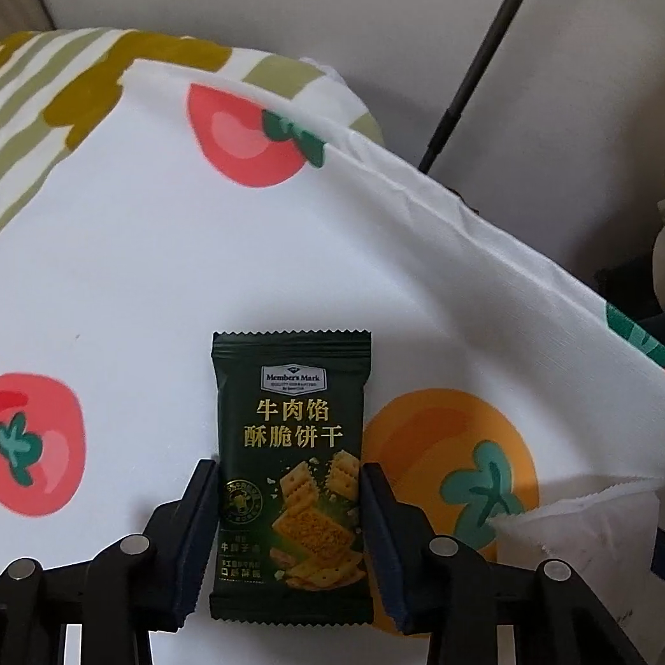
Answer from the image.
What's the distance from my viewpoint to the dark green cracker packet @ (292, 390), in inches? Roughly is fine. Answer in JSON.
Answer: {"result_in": 5}
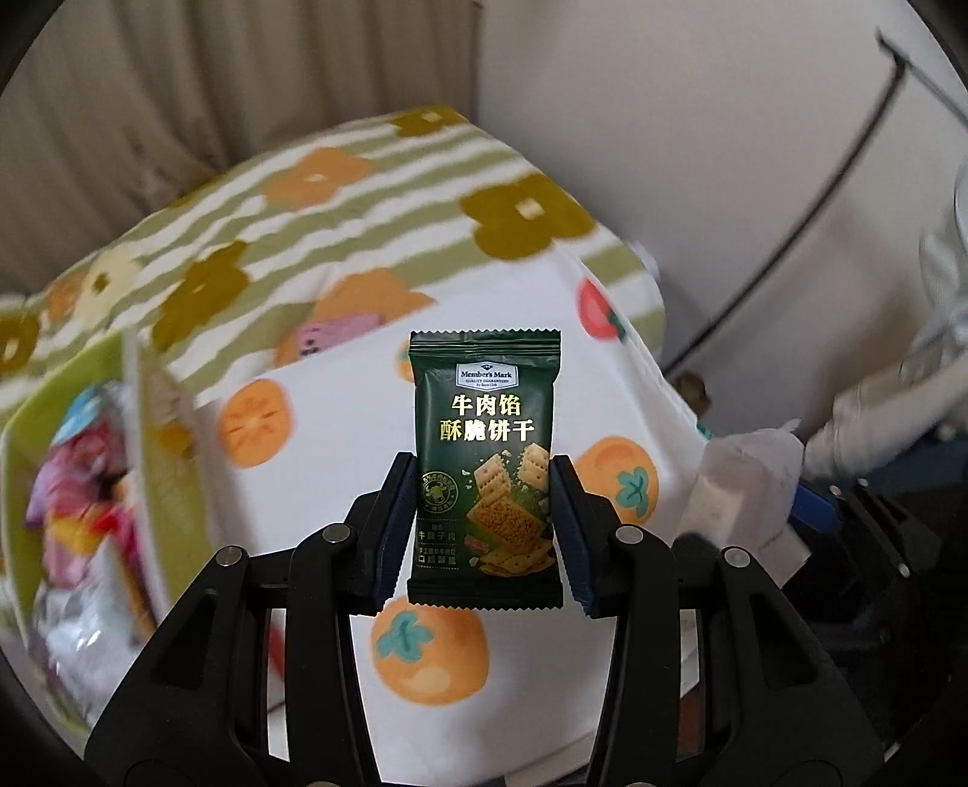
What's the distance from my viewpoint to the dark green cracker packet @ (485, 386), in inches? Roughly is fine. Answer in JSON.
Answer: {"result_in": 5}
